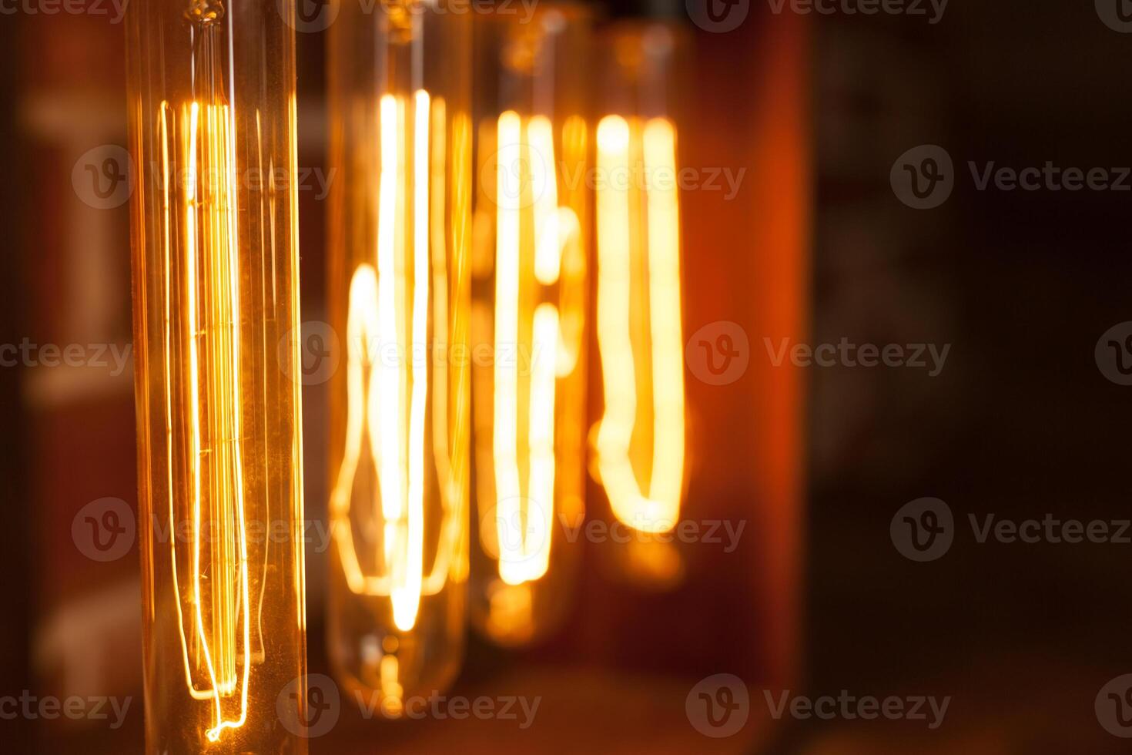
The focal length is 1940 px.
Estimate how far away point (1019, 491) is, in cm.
53.9
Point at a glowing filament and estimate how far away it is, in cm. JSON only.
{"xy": [209, 405], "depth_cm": 33.0}
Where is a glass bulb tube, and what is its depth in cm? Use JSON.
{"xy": [638, 298], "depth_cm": 52.0}
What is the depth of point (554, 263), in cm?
47.6
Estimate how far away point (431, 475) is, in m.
0.40
